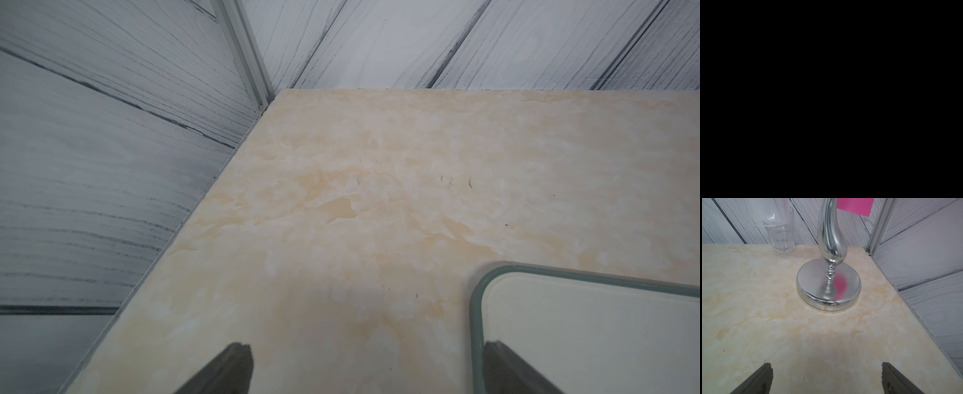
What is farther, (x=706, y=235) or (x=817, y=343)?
(x=706, y=235)

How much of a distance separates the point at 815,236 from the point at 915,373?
1.320 ft

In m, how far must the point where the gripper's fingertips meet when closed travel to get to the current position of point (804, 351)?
0.080

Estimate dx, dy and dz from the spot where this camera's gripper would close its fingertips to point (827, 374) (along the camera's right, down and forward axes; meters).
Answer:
(-0.004, 0.047, 0.052)

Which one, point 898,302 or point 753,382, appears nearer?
point 753,382

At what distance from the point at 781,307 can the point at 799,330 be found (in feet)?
0.184

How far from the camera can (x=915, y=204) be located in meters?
0.299

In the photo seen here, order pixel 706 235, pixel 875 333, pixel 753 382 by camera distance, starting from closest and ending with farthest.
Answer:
pixel 753 382
pixel 875 333
pixel 706 235

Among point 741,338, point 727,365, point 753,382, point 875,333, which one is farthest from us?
point 875,333

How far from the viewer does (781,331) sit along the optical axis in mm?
172

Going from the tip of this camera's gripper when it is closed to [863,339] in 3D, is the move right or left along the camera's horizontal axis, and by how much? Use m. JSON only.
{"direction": "right", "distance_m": 0.055}

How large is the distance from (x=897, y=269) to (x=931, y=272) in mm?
98

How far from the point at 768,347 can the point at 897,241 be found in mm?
426

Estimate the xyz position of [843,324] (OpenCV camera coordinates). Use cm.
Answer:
(1.9, 4.8, 19.9)

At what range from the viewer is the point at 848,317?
211 mm

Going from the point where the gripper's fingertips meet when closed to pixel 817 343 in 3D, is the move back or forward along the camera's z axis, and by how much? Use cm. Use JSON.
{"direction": "forward", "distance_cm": 7.6}

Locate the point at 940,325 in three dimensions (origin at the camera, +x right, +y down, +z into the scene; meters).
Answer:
(0.257, 0.065, 0.270)

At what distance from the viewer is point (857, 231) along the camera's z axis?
405 millimetres

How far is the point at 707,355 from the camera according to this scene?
137 mm

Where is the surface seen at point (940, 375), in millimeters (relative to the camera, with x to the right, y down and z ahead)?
(166, 115, 172)

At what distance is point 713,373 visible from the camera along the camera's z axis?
0.126 metres

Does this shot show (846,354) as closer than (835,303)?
Yes

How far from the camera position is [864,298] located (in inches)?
9.79

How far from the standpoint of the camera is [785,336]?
0.552 feet

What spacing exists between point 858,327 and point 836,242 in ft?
0.460

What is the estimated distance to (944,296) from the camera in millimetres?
261

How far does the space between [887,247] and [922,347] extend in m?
0.313
